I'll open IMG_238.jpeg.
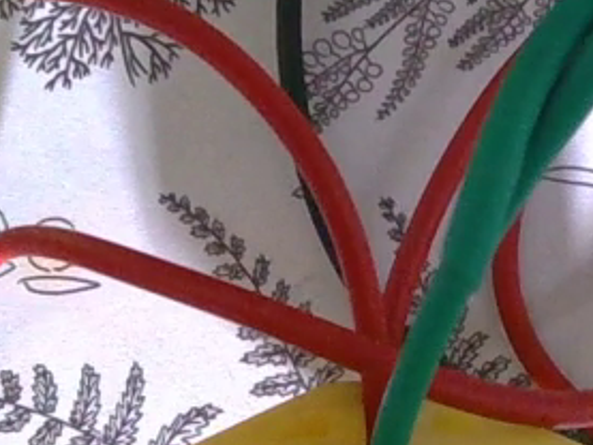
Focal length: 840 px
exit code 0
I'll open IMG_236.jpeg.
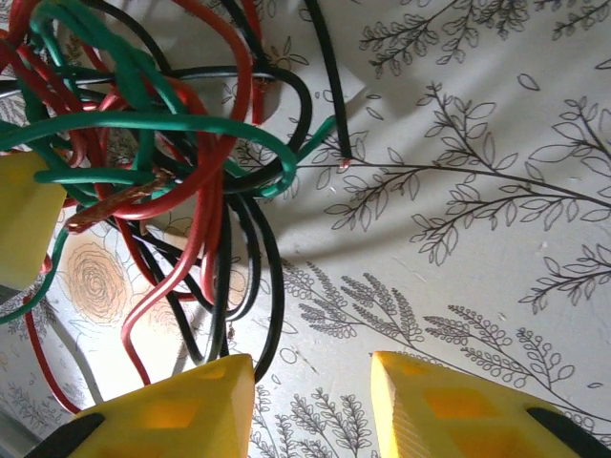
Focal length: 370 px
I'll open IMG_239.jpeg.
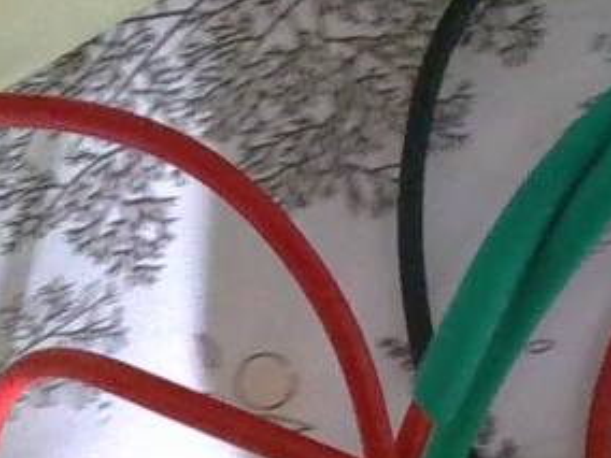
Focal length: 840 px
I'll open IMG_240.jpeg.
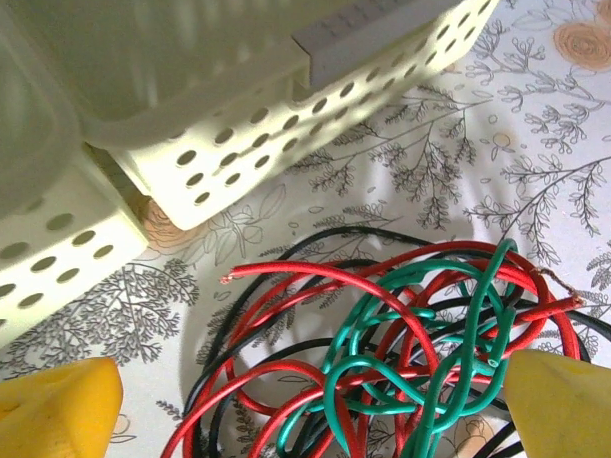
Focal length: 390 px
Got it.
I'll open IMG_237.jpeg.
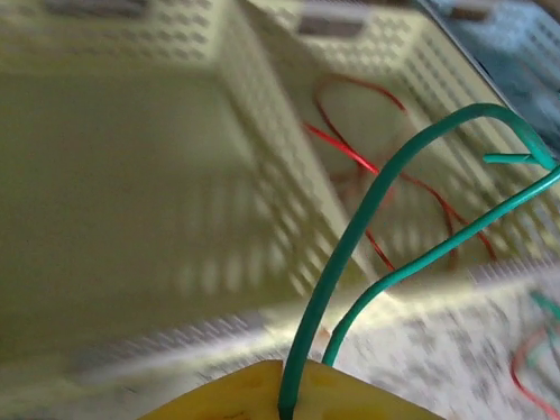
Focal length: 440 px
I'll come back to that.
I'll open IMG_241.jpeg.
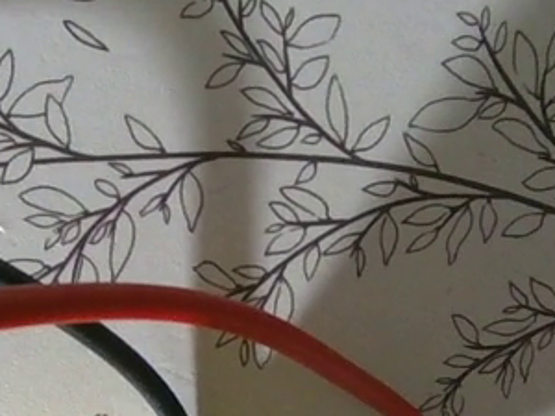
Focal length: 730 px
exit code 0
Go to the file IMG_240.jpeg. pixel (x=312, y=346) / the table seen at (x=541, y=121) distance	172 millimeters
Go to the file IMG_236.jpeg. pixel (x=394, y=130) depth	102 millimeters
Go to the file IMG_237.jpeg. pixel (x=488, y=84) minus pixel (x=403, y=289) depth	167 millimeters
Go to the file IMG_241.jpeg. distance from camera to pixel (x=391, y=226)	93 millimeters
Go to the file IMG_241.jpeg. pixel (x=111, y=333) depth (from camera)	86 millimeters
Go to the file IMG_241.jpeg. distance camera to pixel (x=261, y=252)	90 millimeters
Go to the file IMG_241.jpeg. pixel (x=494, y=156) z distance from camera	95 millimeters
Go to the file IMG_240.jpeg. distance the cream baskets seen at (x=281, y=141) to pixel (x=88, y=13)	159 millimeters
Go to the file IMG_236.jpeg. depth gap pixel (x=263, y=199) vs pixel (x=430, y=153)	23 millimeters
